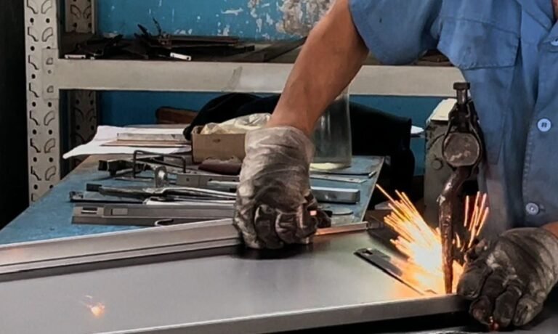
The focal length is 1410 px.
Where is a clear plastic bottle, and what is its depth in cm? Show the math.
Pixel: (333, 136)
Endpoints: (328, 170), (345, 89)
Size in the image = √((345 - 328)² + (170 - 89)²) = 83 px
Physical size ≈ 18.3 cm
Depth = focal length × physical size / size in the image = 1410 × 18.3 / 83 = 310.9 cm
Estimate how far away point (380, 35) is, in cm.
249.2
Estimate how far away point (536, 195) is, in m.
2.275
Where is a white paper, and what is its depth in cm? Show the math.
Pixel: (112, 136)
Endpoints: (63, 156), (189, 146)
Size in the image = √((189 - 63)² + (156 - 146)²) = 126 px
Physical size ≈ 29.2 cm
Depth = focal length × physical size / size in the image = 1410 × 29.2 / 126 = 326.8 cm
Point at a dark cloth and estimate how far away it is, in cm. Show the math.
Pixel: (362, 130)
Endpoints: (208, 104), (410, 152)
Size in the image = √((410 - 208)² + (152 - 104)²) = 208 px
Physical size ≈ 50.2 cm
Depth = focal length × physical size / size in the image = 1410 × 50.2 / 208 = 340.3 cm
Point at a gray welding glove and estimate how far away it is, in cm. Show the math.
Pixel: (277, 189)
Endpoints: (277, 127), (277, 247)
Size in the image = 247 - 127 = 120 px
Physical size ≈ 20.4 cm
Depth = focal length × physical size / size in the image = 1410 × 20.4 / 120 = 239.7 cm
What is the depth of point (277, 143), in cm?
242.5
